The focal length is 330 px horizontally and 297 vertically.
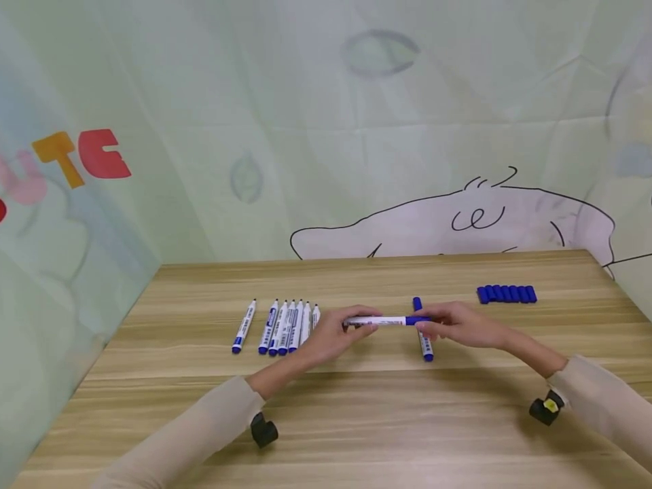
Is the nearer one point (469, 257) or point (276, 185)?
point (276, 185)

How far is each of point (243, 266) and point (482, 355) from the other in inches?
20.72

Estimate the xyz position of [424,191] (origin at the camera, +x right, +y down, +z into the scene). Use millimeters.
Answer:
(197, -118, 647)

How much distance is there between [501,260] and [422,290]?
0.210m

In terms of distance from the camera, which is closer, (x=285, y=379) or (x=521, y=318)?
(x=285, y=379)

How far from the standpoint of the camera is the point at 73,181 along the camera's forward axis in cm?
59.1

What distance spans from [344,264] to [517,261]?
0.385m

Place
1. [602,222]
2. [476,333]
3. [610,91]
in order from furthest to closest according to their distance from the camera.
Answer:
[602,222] → [610,91] → [476,333]

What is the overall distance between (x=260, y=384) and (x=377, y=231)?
0.417 meters

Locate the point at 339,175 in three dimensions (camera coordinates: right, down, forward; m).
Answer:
(0.026, -0.144, 0.625)

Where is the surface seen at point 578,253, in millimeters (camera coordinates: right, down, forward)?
(573, 22, 710)

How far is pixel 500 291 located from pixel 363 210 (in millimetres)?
326

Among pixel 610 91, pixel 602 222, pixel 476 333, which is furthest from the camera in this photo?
pixel 602 222

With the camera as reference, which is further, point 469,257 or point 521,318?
point 469,257

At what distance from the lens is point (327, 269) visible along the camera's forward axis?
738 millimetres

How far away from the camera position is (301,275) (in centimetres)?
73.2

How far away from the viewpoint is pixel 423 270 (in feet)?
2.334

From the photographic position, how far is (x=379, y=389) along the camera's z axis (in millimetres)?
516

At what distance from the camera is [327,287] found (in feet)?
2.273

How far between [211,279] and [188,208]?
17.4 cm

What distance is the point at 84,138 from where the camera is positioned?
1.974ft

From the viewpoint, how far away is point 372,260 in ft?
2.473

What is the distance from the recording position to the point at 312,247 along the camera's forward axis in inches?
29.91
